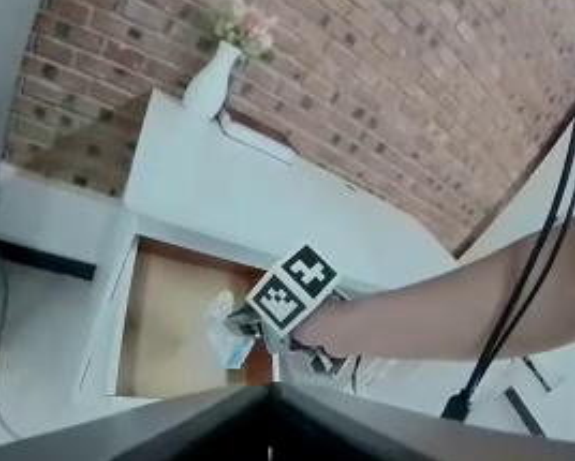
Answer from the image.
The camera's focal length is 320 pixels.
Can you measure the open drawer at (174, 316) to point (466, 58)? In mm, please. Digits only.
1421
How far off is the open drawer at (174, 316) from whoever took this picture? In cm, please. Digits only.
62.6
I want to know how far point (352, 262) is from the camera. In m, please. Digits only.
0.703
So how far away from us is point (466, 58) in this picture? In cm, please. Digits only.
115.3
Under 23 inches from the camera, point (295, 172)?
No.
